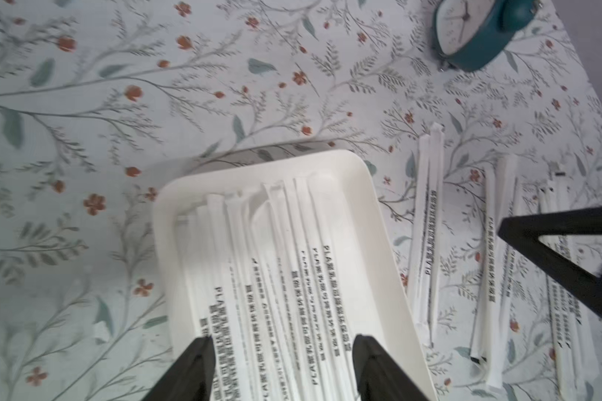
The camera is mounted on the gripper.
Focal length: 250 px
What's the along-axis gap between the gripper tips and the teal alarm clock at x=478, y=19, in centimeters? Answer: 28.2 centimeters.
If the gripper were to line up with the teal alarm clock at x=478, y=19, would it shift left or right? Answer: Right.
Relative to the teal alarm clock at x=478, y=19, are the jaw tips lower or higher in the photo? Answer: Lower.
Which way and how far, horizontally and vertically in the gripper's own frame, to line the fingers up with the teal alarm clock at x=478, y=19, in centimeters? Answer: Right 21.2 centimeters; up 14.2 centimeters.
